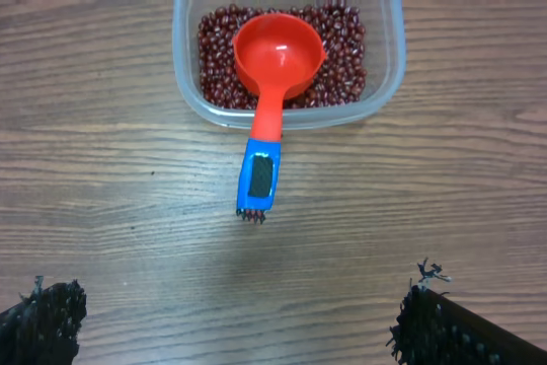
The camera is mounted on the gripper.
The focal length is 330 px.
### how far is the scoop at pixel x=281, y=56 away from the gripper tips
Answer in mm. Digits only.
216

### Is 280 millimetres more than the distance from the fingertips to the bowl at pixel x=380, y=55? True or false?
true

